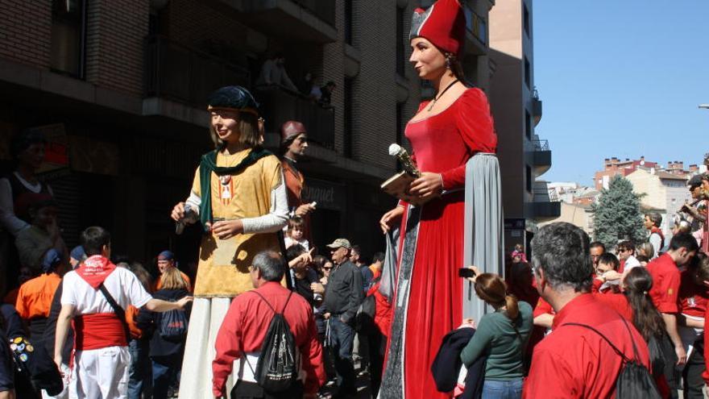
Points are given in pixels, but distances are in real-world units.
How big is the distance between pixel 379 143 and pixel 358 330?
45.1ft

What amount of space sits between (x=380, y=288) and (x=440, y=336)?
2.01 feet

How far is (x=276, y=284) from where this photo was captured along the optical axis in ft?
17.2

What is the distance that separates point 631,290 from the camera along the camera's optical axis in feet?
24.1

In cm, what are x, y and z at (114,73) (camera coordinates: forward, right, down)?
(1320, -416, -218)

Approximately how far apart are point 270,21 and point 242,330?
45.9 feet

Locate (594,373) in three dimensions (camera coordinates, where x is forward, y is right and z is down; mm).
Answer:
(2646, 837, 606)

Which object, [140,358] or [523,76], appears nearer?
[140,358]

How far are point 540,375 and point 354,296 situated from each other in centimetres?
856

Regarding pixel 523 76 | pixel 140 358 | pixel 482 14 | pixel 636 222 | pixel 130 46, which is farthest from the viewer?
pixel 636 222

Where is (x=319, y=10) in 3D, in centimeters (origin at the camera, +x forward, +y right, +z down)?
(1919, -88, -476)

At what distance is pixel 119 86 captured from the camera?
13258 millimetres

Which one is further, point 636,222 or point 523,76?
point 636,222

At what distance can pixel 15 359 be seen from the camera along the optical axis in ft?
14.0

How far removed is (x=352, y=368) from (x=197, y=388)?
648cm

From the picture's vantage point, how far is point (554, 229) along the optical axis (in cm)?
300

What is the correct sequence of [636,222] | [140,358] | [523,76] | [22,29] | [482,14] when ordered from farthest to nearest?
[636,222] > [523,76] > [482,14] > [22,29] > [140,358]

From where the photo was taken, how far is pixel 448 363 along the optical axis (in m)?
4.14

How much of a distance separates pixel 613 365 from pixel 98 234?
5.09 m

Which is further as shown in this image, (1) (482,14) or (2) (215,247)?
(1) (482,14)

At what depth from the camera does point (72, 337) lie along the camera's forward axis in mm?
6453

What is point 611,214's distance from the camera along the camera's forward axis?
67750 mm

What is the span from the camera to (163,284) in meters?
9.47
